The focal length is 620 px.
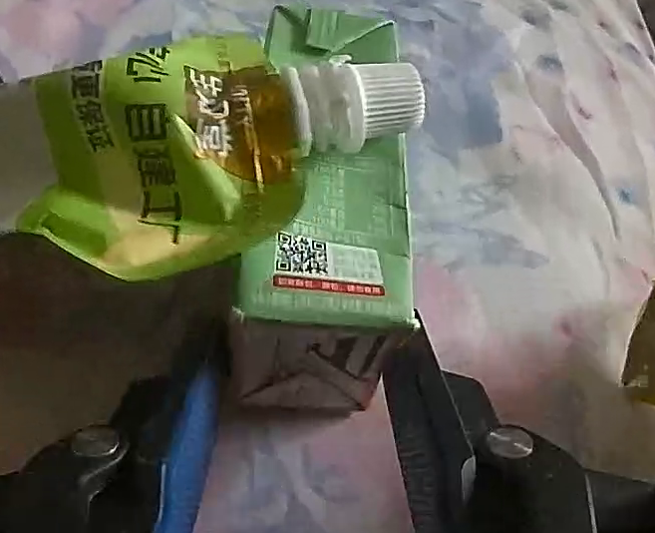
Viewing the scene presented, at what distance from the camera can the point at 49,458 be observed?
7.6 cm

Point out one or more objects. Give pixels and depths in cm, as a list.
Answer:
- quilt (529, 117): 20.1 cm

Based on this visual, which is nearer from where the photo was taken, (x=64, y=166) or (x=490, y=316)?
(x=64, y=166)

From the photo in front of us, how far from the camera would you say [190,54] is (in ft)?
0.36

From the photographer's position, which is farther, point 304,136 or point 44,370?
point 44,370

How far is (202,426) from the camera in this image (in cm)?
9.8

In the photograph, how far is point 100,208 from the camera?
100 millimetres

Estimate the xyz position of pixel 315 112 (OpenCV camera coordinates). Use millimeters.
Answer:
(-2, -28, 111)

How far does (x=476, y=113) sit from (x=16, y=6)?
0.17 metres

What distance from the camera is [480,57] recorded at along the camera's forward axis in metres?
0.21

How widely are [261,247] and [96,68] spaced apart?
4.4cm

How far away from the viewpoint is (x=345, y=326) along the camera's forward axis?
103mm

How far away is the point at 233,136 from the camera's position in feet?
0.35

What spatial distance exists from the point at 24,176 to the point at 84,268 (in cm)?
4.6

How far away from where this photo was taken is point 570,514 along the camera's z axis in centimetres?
6.8

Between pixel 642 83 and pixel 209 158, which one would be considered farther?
pixel 642 83

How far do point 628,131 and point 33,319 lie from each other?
0.21 meters

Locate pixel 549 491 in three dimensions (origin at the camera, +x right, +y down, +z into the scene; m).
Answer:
(0.028, 0.030, 0.072)
